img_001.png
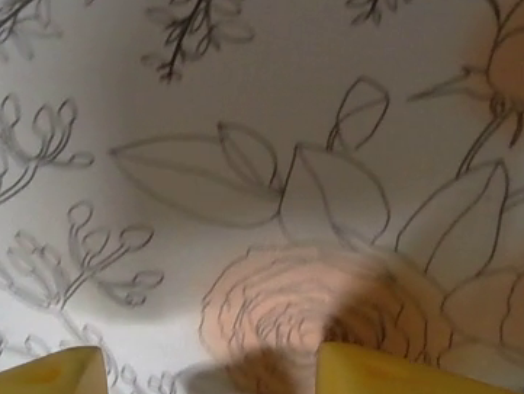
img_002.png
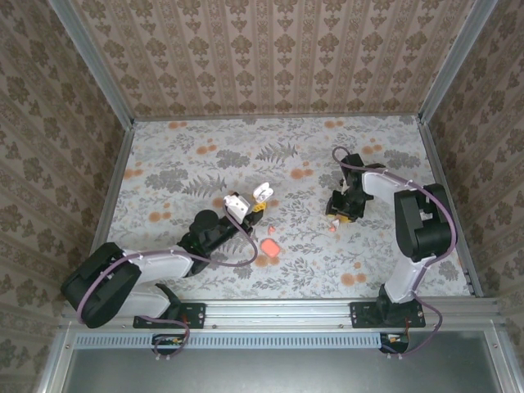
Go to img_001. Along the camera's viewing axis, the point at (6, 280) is 10.0 cm out.
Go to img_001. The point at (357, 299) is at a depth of 9.0 cm.
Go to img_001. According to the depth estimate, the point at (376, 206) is 8.1 cm from the camera.
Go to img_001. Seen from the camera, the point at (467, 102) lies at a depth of 7.1 cm.
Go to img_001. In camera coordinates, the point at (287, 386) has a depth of 10.3 cm.
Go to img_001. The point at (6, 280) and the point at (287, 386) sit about 5.4 cm from each other.
